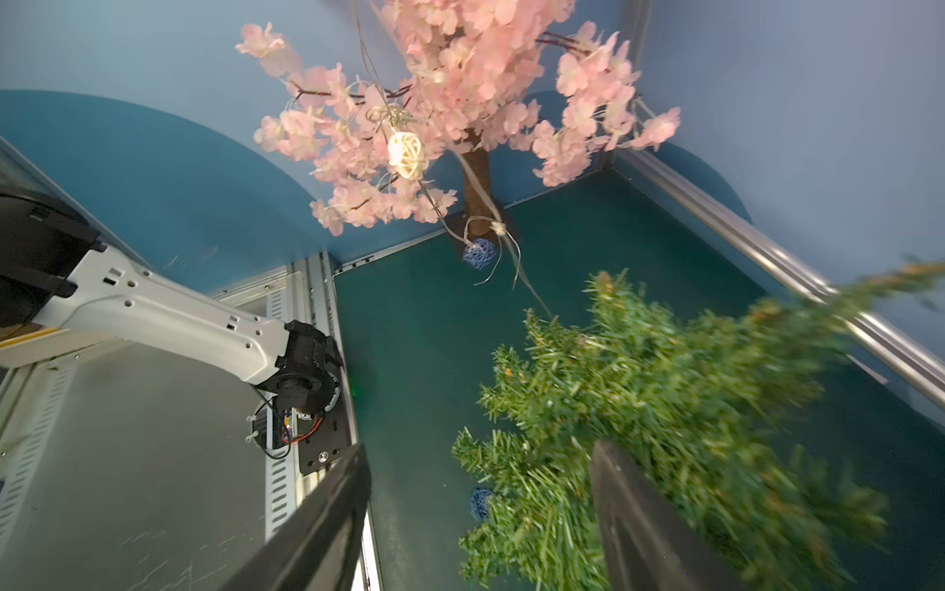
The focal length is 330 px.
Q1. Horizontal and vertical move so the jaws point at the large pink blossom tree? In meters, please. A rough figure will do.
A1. left: 0.12 metres, then up: 0.06 metres

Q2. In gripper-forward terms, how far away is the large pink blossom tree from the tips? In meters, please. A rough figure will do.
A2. about 0.34 metres

